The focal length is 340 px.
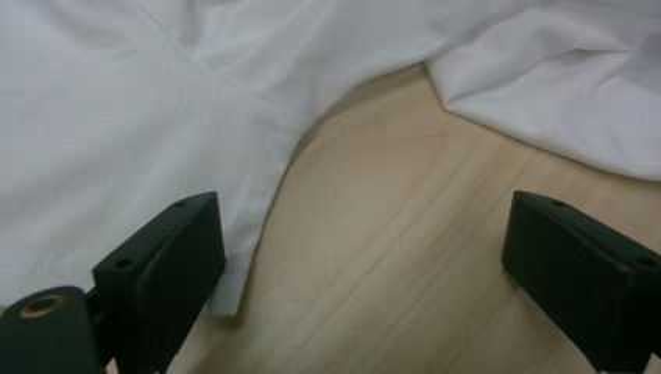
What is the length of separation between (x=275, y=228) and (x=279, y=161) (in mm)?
24

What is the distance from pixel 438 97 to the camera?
132 millimetres

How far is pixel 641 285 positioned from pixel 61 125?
0.175 meters

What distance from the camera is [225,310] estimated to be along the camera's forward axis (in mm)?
96

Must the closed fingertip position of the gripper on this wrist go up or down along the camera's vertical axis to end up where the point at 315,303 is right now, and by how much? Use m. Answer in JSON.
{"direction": "down", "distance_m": 0.026}

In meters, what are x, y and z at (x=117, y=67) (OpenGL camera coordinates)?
(-0.090, 0.050, -0.141)

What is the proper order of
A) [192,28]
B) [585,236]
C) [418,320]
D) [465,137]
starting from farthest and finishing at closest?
[192,28] > [465,137] > [418,320] > [585,236]

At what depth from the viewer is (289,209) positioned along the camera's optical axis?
0.366 ft

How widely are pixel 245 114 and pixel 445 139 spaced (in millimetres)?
73

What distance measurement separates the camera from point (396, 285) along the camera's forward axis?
99 mm

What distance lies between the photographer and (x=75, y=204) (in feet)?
0.370

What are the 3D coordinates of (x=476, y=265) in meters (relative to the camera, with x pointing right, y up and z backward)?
(0.044, -0.023, -0.101)

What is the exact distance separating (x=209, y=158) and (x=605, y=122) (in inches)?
5.61

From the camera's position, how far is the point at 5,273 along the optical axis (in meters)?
0.102

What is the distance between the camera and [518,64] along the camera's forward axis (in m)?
0.129

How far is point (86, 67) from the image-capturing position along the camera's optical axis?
14.2 centimetres

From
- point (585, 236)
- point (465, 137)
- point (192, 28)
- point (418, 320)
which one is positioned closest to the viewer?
point (585, 236)

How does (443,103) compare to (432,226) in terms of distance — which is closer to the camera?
(432,226)

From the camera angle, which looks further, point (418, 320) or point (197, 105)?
point (197, 105)

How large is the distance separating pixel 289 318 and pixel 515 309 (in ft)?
0.210

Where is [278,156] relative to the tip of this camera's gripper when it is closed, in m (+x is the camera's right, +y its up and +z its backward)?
(-0.028, 0.018, -0.005)

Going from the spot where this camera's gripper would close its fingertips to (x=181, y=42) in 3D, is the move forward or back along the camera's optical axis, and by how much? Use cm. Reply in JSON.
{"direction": "forward", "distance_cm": 3.2}

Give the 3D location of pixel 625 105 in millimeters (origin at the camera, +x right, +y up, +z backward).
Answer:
(109, 31, -125)

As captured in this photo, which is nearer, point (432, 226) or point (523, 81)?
point (432, 226)

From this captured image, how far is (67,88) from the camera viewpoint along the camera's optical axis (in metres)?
0.137

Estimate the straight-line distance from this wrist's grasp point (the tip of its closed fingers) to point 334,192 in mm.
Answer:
10
